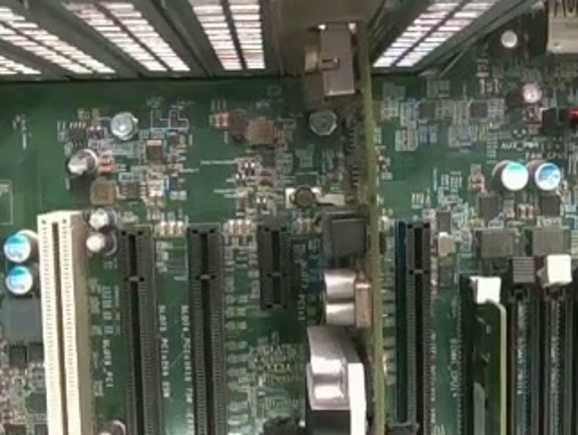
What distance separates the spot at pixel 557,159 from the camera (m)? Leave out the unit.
0.211
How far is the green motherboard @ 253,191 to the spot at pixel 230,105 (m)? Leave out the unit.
0.026
